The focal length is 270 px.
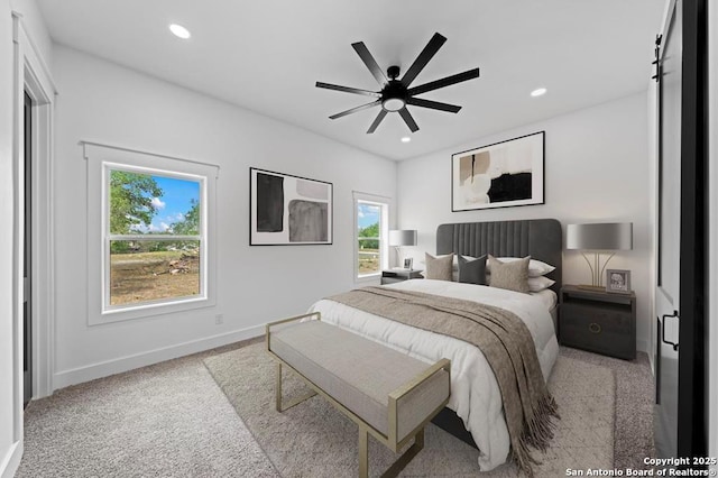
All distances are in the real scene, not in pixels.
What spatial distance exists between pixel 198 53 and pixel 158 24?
0.34 m

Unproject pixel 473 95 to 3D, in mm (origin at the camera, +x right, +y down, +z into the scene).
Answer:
(1283, -1596, 3029)

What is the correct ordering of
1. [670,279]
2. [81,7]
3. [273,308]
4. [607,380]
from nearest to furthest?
[670,279]
[81,7]
[607,380]
[273,308]

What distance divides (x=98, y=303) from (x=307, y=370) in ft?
7.22

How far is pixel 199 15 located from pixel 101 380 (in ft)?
10.4

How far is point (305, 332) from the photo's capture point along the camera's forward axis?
2.12 metres

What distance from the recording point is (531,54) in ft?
7.72

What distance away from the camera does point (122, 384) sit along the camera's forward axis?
238 centimetres

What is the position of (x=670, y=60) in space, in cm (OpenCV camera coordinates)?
(160, -92, 139)

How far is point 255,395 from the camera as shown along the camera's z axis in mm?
2227

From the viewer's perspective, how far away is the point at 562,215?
3514 millimetres

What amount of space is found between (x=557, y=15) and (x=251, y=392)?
3.71 metres

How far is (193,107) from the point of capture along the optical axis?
3023mm

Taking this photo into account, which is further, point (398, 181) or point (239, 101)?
point (398, 181)

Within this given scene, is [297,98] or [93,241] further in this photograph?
[297,98]

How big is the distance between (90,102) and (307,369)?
9.92ft

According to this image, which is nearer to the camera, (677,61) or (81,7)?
(677,61)

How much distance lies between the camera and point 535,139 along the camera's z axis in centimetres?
368

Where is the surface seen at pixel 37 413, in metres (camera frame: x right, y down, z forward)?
(-2.34, 1.27, 1.98)

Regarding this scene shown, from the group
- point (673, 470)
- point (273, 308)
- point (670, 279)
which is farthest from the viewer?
point (273, 308)

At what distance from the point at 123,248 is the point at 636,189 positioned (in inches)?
216

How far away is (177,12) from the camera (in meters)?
1.98

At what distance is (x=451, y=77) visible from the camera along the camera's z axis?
6.59 feet
